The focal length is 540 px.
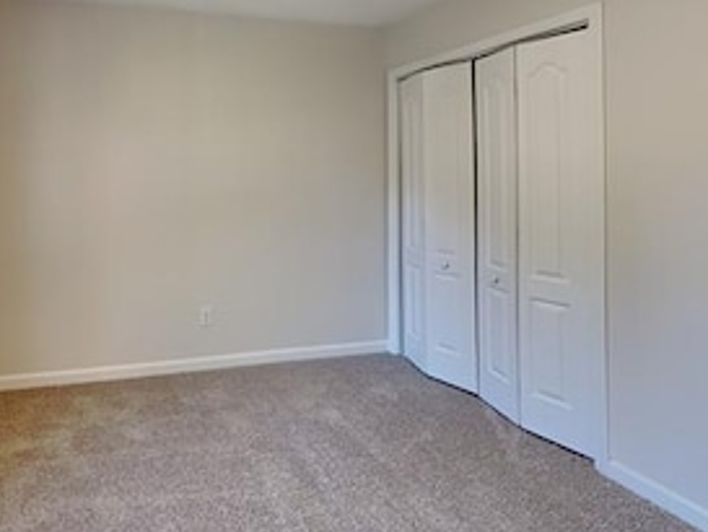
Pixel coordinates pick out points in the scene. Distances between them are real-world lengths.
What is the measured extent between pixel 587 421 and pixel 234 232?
6.58 ft

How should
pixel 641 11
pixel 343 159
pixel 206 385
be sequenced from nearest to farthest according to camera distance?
pixel 641 11, pixel 206 385, pixel 343 159

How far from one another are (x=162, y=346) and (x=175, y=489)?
132cm

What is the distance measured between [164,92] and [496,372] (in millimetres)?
2488

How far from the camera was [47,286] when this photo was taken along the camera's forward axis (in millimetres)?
2936

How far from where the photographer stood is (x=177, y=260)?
336 cm

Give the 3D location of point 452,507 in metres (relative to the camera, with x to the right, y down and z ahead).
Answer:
(0.29, 0.89, 2.45)

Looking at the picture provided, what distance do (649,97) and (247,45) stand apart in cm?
210

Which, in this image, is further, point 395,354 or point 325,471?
point 395,354

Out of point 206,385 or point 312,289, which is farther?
point 312,289

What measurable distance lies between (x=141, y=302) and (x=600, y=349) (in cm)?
233

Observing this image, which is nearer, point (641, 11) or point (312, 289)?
point (641, 11)

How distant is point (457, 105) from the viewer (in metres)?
3.48

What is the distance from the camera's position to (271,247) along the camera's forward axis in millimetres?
3712

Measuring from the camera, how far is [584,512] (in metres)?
2.58

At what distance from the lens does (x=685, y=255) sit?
8.44 feet

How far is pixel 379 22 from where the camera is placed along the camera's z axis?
3.77 meters

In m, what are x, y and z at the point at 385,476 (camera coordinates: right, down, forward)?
(0.06, 0.87, 2.60)

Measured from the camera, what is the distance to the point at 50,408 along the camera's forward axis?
2.71 metres

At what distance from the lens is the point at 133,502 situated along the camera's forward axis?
2.08 meters

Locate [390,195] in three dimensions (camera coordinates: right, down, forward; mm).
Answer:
(172, -507, 4073)

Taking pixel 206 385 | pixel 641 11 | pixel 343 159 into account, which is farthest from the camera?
pixel 343 159

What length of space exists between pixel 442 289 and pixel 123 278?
6.54 feet
